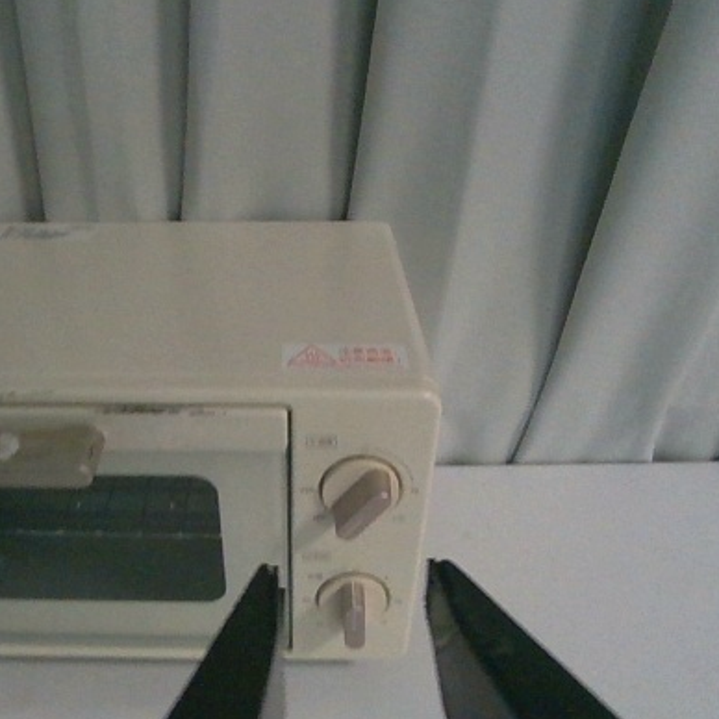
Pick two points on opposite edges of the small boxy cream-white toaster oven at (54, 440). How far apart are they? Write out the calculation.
True size ≈ 25.5 cm
Edge pixels: (54, 225), (54, 655)
Size in pixels = 655 − 225 = 430 px
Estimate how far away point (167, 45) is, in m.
0.405
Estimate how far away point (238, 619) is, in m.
0.085
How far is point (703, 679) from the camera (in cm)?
42.8
